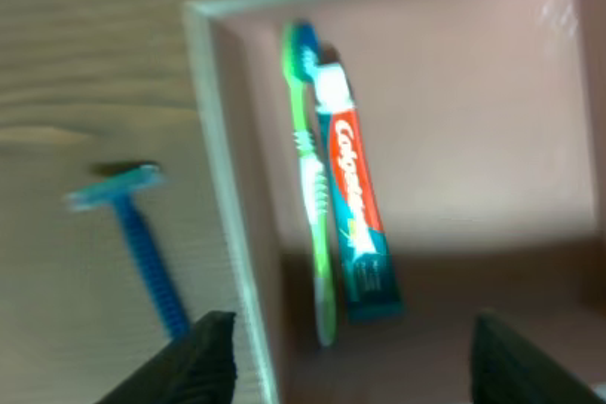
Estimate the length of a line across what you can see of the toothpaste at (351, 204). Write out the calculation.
Physical size ≈ 14.9 cm
Endpoints: (321, 67), (376, 316)
Size in the image = √((376 - 321)² + (316 - 67)²) = 255 px
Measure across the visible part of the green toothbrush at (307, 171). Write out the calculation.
Physical size ≈ 18.5 cm
Endpoints: (298, 22), (319, 342)
Size in the image = √((319 - 298)² + (342 - 22)²) = 321 px
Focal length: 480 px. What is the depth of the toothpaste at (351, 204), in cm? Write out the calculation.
Distance = focal length × physical size / size in the image = 480 × 14.9 / 255 = 28.0 cm
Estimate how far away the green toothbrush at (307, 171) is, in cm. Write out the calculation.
Distance = focal length × physical size / size in the image = 480 × 18.5 / 321 = 27.7 cm
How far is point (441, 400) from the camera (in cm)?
23.1
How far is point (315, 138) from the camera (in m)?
0.27
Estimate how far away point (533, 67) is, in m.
0.27
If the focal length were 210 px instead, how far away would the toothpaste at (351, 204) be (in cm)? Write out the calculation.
Distance = focal length × physical size / size in the image = 210 × 14.9 / 255 = 12.3 cm
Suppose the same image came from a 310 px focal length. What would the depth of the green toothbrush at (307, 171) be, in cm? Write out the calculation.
Distance = focal length × physical size / size in the image = 310 × 18.5 / 321 = 17.9 cm
